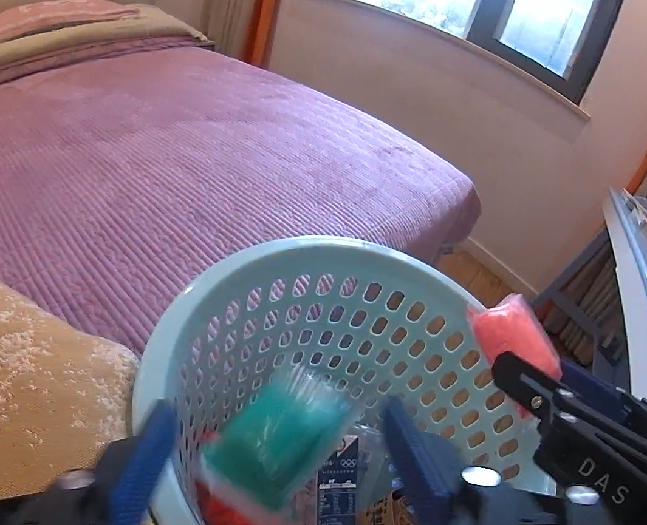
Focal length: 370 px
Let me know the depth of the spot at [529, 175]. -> 146.7 cm
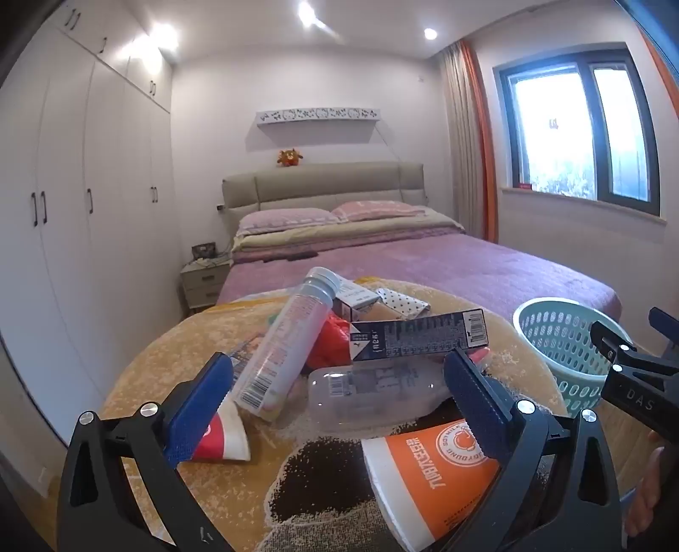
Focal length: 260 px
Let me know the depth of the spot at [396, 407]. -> 20.4 cm
